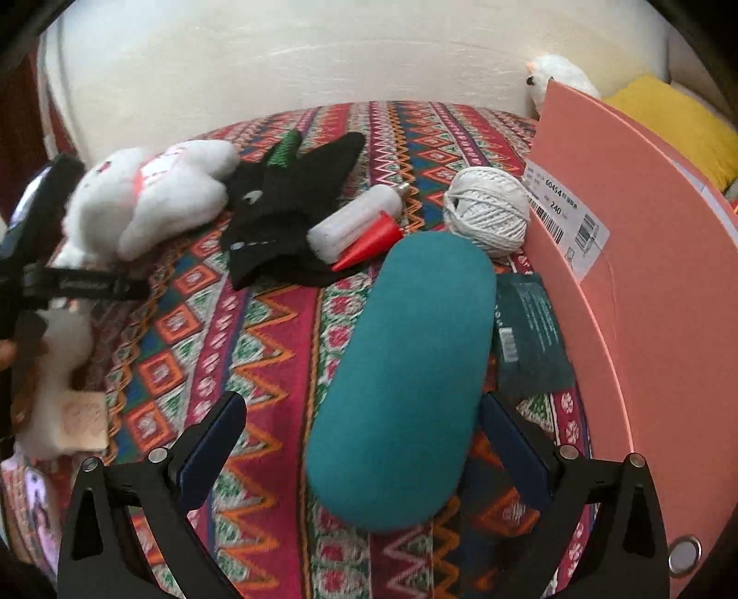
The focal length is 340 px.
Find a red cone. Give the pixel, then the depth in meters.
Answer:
(373, 241), 0.202 meters

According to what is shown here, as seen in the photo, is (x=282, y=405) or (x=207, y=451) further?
(x=282, y=405)

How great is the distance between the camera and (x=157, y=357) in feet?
0.586

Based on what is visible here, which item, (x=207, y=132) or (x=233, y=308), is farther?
(x=207, y=132)

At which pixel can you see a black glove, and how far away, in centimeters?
[285, 206], 20.7 centimeters

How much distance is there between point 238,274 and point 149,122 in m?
0.638

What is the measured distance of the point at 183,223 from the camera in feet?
0.763

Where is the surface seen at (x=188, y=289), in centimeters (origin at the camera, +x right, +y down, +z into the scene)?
(-13.5, -2.2, 20.9)

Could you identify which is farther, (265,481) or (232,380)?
(232,380)

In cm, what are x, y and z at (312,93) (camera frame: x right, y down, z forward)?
(-10.7, -42.6, 48.2)

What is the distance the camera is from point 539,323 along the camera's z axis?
6.98 inches

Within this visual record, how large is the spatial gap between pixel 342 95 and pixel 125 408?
0.593 meters

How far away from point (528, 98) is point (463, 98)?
0.140m

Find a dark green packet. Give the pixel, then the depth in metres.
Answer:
(530, 342), 0.172 metres

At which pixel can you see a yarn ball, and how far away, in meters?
[486, 213], 0.193 meters

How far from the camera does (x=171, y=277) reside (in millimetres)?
217

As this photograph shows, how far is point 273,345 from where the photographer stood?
0.591 ft

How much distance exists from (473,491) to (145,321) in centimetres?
24.3

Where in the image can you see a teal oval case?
[406, 377]

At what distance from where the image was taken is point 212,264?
22.0 cm

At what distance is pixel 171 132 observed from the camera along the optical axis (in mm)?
504

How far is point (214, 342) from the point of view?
0.601 feet

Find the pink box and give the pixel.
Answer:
(646,276)
